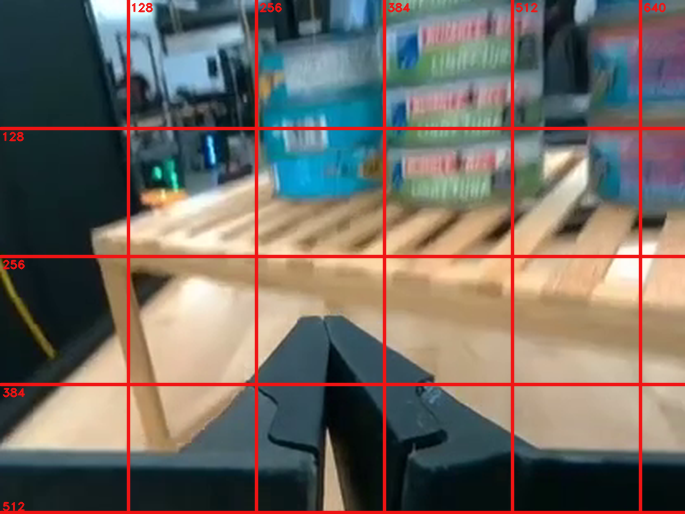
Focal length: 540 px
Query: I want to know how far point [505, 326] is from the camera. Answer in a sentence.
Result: The z-distance from the camera to point [505, 326] is 7.9 inches.
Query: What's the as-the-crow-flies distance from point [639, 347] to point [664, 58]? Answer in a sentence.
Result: Point [639, 347] and point [664, 58] are 4.9 inches apart.
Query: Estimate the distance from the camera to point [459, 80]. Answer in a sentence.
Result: The z-distance from the camera to point [459, 80] is 10.9 inches.
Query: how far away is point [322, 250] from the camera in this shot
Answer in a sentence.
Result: In this image, the depth of point [322, 250] is roughly 10.2 inches.
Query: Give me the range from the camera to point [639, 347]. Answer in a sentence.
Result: Looking through the camera, point [639, 347] is about 7.1 inches away.
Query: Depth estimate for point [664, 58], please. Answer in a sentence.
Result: The camera's distance to point [664, 58] comes out to 9.1 inches.
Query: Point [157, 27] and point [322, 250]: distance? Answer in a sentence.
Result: The segment joining point [157, 27] and point [322, 250] has a length of 211.4 inches.
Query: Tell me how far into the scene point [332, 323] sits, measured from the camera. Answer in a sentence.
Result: Along the camera's viewing axis, point [332, 323] is 4.0 inches out.
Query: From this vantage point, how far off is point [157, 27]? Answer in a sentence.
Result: Measured from the camera, point [157, 27] is 191.2 inches away.
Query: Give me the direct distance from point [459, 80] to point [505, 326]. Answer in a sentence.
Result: The estimated distance from point [505, 326] to point [459, 80] is 5.3 inches.
